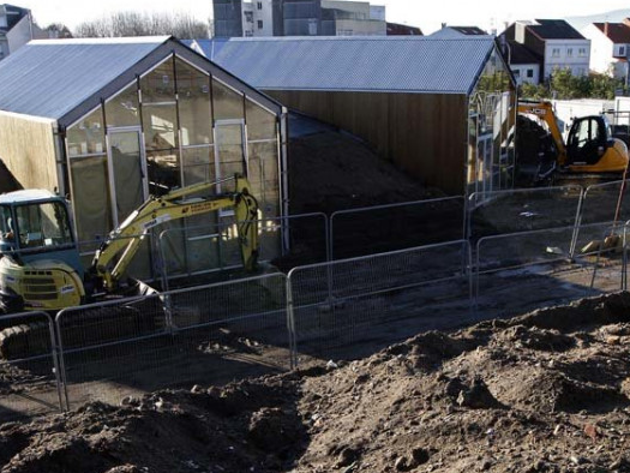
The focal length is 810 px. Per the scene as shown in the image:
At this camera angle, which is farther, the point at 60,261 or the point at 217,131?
the point at 217,131

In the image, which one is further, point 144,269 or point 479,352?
point 144,269

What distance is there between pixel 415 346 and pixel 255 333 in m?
3.69

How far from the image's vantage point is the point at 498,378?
10716mm

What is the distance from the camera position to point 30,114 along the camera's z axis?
57.1 feet

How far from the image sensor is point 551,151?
28.4m

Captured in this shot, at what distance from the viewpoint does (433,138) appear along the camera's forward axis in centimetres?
2436

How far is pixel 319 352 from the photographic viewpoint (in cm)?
1388

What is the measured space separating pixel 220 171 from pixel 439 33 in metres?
46.0

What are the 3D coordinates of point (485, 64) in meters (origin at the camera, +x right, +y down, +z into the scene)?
(5.09, -5.14, 24.31)

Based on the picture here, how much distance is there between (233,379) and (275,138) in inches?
315

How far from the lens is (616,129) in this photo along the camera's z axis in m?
31.9

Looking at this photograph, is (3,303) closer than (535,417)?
No

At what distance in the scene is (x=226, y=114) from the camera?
60.8 ft

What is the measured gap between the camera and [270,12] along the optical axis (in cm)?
7504

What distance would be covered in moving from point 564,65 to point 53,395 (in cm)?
6823

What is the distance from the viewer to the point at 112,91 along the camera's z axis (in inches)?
663

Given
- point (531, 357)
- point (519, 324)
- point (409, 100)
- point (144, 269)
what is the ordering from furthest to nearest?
point (409, 100)
point (144, 269)
point (519, 324)
point (531, 357)

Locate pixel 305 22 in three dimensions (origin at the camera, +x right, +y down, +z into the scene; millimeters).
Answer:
(-867, -19399, 73723)

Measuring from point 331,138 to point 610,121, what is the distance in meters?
18.2

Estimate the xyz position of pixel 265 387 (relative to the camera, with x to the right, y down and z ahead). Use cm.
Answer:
(-69, 210, 1139)

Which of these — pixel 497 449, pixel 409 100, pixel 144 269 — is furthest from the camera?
pixel 409 100

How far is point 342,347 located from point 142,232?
455 cm
